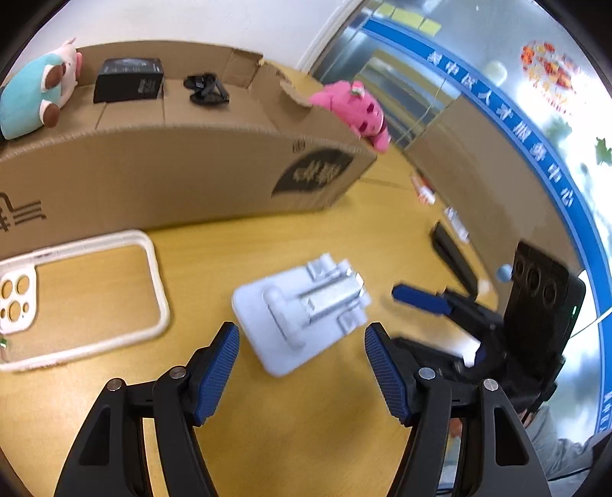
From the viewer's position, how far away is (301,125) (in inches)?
10.73

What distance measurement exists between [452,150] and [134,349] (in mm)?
838

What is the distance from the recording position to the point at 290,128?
11.31 inches

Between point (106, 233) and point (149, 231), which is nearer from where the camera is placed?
point (106, 233)

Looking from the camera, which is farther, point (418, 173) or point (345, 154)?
point (418, 173)

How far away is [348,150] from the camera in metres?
0.174

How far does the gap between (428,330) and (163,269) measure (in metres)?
0.276

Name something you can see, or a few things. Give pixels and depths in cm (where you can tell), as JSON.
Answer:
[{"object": "cardboard box", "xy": [161, 168], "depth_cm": 10.6}, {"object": "pale blue-grey folding phone stand", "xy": [302, 317], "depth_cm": 14.4}, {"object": "clear phone case", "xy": [80, 298]}, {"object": "teal plush", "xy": [31, 96]}, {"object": "pen", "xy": [423, 189], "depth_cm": 50.6}, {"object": "black box", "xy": [128, 78]}]

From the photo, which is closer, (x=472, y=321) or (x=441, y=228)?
(x=472, y=321)

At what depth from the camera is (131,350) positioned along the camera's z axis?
10.0 centimetres

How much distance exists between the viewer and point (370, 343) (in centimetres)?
10.0

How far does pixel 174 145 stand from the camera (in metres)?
0.099

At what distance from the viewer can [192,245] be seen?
15.5 centimetres

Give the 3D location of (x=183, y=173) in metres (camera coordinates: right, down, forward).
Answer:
(-0.069, -0.053, 0.118)

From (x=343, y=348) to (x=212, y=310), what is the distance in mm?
102

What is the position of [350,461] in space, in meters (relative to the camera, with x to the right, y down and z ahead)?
(0.035, 0.142, 0.123)

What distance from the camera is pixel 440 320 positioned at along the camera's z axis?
0.269m

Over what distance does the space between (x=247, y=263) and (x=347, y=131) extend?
0.179m
